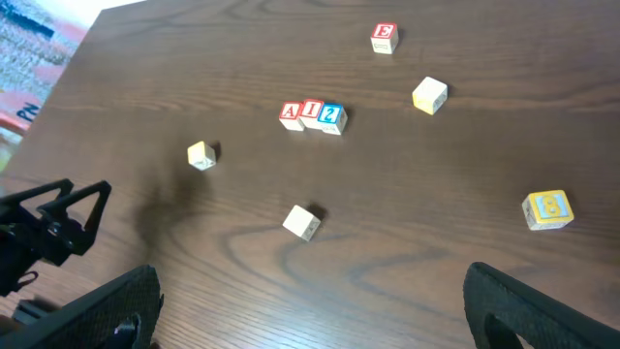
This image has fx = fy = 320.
Operator: To carry something from the cube near (302,223) over to the small block near (201,153), which direction in the camera image does the arm travel, right or left?
Robot: Left
Operator: If someone pokes the right side of the cube near (302,223) from the camera's perspective, does it slide closer or farther with respect to the small block near (201,153)?
Robot: Closer
